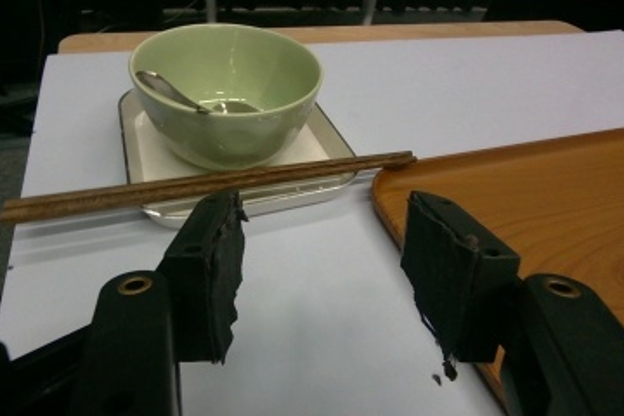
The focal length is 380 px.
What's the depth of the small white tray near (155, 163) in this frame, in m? 0.260 m
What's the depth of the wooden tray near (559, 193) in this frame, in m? 0.280 m
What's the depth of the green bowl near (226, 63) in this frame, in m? 0.287 m
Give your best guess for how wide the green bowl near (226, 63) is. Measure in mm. 99 mm
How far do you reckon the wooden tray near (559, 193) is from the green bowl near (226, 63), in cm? 27.1 cm
